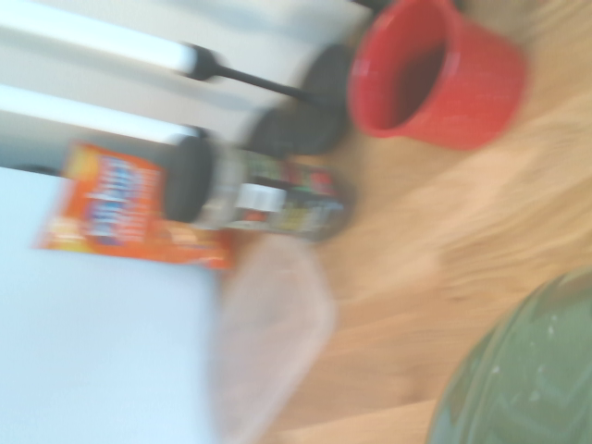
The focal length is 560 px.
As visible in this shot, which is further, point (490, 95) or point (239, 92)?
point (239, 92)

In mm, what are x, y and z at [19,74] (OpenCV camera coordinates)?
(-277, -150, 568)

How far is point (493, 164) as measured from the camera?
377 millimetres

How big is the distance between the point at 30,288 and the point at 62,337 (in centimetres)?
6.1

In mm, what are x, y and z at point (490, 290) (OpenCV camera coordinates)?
(126, 43, 364)

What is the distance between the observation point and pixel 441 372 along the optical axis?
0.383 m

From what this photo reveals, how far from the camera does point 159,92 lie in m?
0.620

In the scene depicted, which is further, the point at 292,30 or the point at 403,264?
the point at 292,30

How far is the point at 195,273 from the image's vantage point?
0.693 metres

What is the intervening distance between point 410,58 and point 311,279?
208 millimetres

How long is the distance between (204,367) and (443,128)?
0.412 metres

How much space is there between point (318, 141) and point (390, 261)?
0.506 feet

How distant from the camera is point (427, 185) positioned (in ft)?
1.387

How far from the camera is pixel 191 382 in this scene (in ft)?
2.060

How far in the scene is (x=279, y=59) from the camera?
1.988 ft

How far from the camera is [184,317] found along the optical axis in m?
0.658

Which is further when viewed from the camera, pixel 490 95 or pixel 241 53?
pixel 241 53

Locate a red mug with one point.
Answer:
[436, 74]
